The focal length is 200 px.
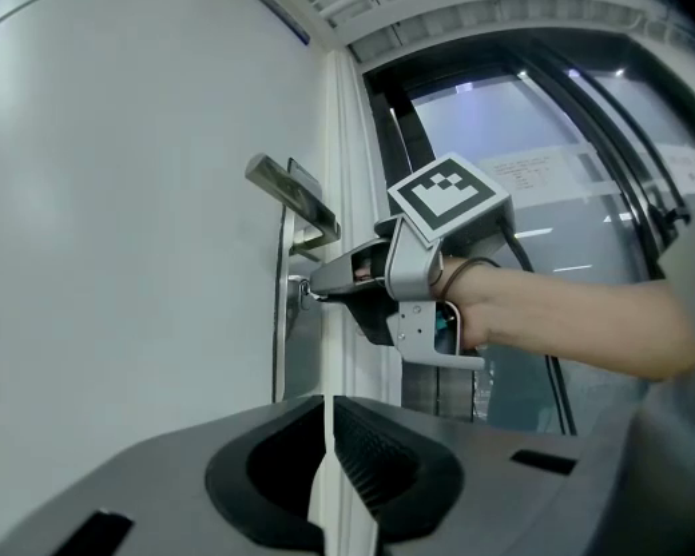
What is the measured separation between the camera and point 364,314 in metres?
0.213

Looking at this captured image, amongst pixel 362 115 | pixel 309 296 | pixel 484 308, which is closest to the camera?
pixel 484 308

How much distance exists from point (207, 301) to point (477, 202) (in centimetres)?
21.3

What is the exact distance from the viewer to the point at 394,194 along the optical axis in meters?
0.150

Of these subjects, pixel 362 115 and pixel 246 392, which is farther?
pixel 362 115

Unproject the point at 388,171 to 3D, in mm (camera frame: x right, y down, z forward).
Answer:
(151, -389, 699)

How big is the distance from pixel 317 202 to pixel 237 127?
0.150 meters

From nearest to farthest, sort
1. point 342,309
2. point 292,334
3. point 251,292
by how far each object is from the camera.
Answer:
point 251,292 < point 292,334 < point 342,309

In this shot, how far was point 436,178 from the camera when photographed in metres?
0.138

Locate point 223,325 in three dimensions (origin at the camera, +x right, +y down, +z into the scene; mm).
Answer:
(-107, 40, 153)

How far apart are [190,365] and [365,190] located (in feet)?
1.305

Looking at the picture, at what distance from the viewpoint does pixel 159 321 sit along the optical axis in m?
0.108

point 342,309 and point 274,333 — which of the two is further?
point 342,309

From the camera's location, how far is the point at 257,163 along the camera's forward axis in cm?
13.4

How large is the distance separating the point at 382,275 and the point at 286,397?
159 millimetres

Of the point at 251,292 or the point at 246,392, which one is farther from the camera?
the point at 251,292

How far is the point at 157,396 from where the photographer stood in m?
0.091

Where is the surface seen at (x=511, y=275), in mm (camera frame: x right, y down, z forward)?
(116, -4, 123)

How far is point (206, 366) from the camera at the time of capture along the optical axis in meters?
0.131

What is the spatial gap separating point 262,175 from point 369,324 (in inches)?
6.81

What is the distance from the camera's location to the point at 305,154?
1.030 ft

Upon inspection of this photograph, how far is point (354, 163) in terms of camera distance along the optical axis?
394 millimetres

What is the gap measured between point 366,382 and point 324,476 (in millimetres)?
150
